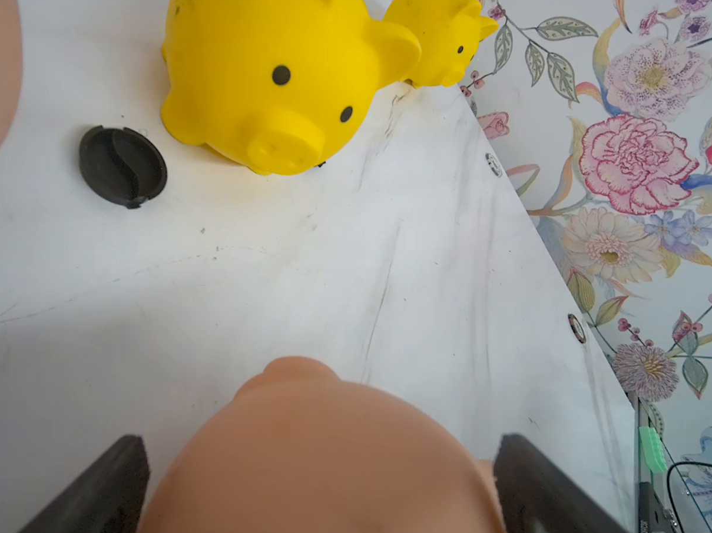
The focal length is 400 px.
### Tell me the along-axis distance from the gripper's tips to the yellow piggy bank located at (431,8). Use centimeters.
About 41.7 centimeters, forward only.

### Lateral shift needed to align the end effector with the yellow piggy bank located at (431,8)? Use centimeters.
11.6 centimeters to the right, approximately.

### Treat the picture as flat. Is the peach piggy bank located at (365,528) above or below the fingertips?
In the picture, the peach piggy bank located at (365,528) is below the fingertips.

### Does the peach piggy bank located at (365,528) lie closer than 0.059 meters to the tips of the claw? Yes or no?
yes

